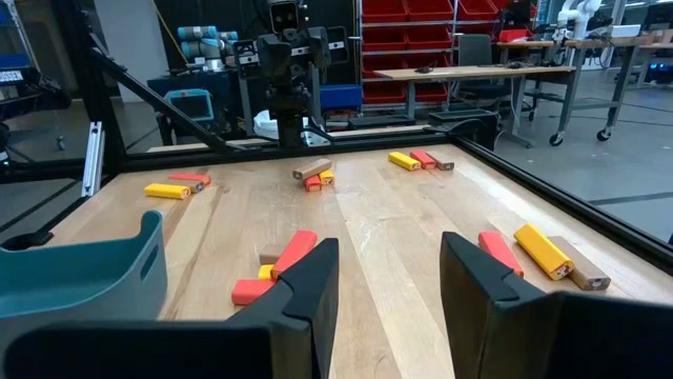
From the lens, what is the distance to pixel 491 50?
147.19 inches

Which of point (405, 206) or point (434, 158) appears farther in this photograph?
point (434, 158)

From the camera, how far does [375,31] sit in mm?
3969

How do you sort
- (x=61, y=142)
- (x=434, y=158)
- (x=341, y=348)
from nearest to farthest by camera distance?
(x=341, y=348)
(x=434, y=158)
(x=61, y=142)

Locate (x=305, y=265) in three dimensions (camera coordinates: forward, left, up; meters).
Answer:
(0.083, 0.008, -0.018)

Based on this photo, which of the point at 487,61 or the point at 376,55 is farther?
the point at 376,55

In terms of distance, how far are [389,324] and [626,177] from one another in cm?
309.2

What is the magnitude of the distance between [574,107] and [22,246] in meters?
4.157

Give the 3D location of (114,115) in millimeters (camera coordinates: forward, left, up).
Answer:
(658, 436, 149)

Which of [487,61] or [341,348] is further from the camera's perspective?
[487,61]

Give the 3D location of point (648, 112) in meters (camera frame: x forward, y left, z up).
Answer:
(3.986, -3.669, 0.940)

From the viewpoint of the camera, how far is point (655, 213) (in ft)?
6.722

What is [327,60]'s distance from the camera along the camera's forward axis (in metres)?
0.540

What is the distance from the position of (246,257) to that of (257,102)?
9.536 ft

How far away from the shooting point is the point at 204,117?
2532 millimetres

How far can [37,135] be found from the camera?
151.33 inches

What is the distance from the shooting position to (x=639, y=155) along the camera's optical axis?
295.5 cm

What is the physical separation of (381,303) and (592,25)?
4.218 m

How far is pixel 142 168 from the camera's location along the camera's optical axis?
698 millimetres

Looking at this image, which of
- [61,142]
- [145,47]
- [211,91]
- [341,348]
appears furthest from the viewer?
[145,47]

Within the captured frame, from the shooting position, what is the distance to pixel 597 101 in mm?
3434

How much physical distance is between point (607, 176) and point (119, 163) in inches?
123.16

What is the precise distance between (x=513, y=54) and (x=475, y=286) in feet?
14.682
